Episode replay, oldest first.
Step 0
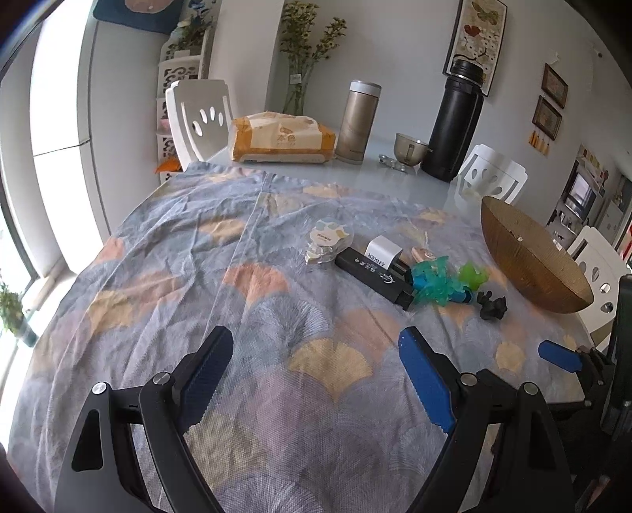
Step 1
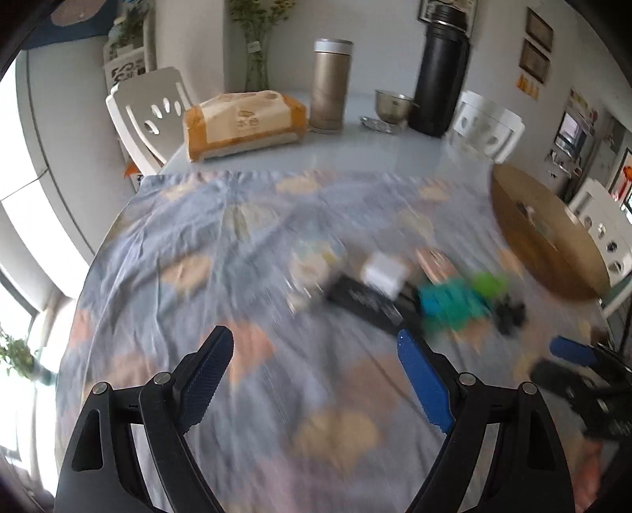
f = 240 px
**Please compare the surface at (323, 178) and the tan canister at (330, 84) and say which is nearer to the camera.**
surface at (323, 178)

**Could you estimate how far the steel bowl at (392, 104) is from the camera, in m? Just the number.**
0.485

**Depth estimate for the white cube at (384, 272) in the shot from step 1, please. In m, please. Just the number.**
0.178

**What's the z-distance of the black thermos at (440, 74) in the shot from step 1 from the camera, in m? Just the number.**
0.389

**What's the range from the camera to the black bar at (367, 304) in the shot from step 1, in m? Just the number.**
0.176

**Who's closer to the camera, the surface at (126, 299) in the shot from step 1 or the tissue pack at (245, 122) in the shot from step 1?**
surface at (126, 299) in the shot from step 1

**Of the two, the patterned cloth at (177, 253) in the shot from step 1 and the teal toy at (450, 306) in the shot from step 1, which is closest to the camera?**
teal toy

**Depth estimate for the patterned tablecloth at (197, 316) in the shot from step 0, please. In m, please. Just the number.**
0.159

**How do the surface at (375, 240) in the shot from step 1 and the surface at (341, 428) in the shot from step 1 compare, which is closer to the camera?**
surface at (341, 428) in the shot from step 1

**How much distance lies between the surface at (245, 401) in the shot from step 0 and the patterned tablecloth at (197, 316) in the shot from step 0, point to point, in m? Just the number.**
0.071

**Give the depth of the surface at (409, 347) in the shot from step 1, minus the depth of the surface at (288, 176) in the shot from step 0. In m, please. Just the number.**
-0.280

